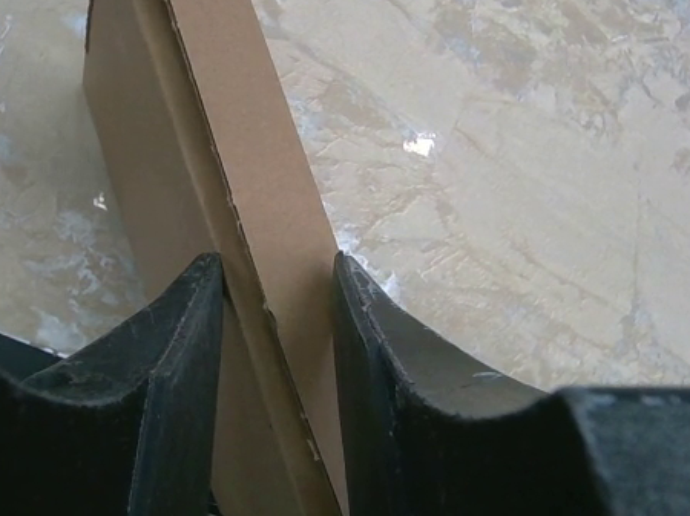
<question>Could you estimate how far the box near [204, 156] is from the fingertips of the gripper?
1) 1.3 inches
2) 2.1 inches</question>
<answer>1</answer>
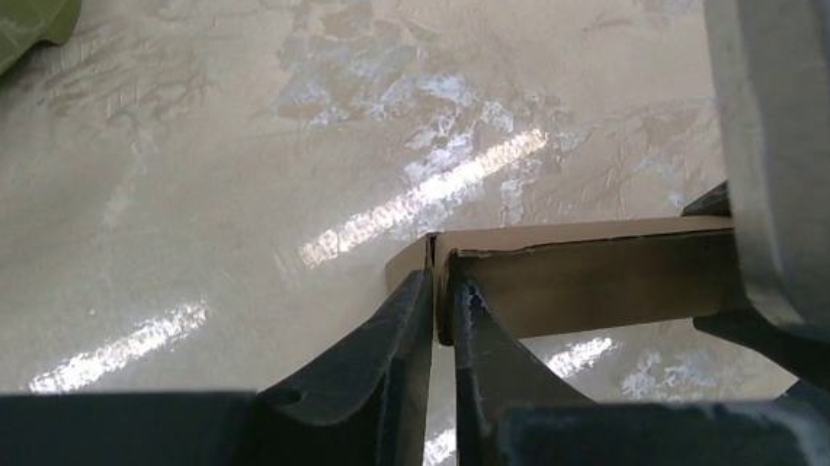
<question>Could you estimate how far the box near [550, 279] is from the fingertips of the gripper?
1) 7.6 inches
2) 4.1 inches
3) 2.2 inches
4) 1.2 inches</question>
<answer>4</answer>
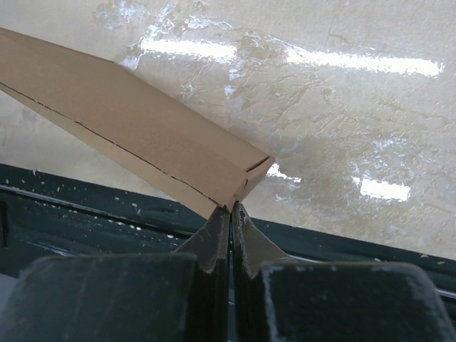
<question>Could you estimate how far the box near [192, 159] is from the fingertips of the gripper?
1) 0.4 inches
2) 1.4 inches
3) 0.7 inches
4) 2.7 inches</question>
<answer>2</answer>
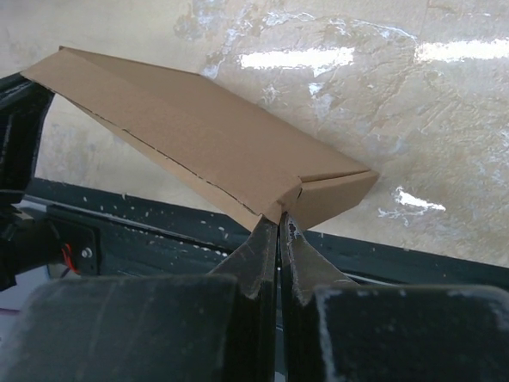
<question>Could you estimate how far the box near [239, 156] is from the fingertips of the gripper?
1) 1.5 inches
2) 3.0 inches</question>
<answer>1</answer>
